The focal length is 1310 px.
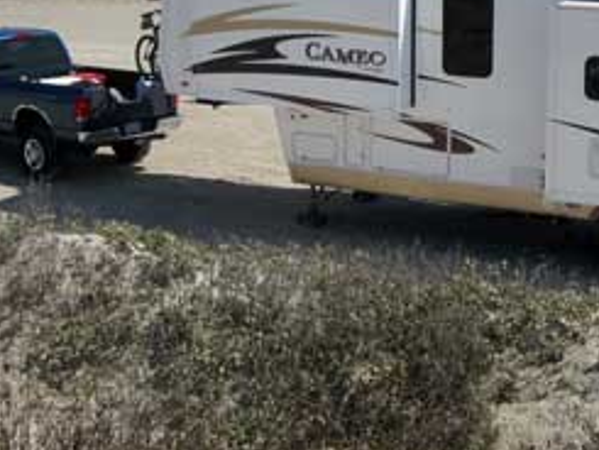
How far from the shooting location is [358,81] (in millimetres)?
12647

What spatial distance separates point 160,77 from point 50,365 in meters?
6.76

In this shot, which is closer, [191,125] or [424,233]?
[424,233]

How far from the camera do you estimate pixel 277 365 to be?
8335 mm

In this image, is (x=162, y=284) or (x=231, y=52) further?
(x=231, y=52)

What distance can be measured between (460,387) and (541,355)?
70 centimetres

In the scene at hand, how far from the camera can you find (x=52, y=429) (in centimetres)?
659

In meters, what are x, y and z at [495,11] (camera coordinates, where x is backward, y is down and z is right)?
(-11.91, -1.97, 1.80)

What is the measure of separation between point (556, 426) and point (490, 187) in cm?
480

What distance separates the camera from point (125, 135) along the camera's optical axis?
15.5m

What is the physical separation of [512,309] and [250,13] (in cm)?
555

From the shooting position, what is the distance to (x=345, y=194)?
1517cm

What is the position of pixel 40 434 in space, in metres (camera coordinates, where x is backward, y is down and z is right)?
(-6.76, 1.04, -1.28)

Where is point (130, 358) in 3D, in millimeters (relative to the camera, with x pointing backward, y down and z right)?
(-8886, 880, -1108)

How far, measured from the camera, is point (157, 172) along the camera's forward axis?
16.2 m

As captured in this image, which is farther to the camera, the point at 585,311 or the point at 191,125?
the point at 191,125

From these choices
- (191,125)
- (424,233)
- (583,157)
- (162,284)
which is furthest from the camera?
(191,125)

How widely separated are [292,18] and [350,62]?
0.78m

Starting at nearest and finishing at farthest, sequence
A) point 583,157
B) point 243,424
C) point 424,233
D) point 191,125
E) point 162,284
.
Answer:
point 243,424
point 162,284
point 583,157
point 424,233
point 191,125

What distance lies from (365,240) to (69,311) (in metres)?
4.52

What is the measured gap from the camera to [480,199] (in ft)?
40.5

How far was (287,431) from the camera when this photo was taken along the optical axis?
25.3 ft

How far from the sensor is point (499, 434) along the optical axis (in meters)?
7.72
